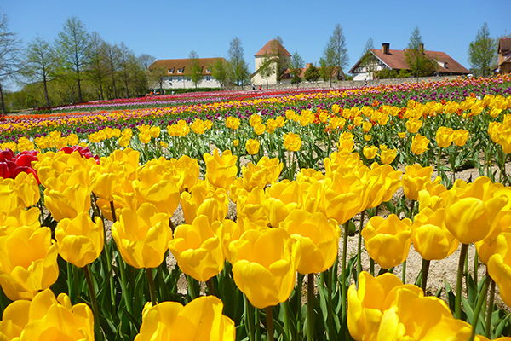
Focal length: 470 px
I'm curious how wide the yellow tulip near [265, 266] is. 65 mm
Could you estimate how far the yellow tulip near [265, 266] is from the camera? 460 mm
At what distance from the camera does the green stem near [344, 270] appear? 476 mm
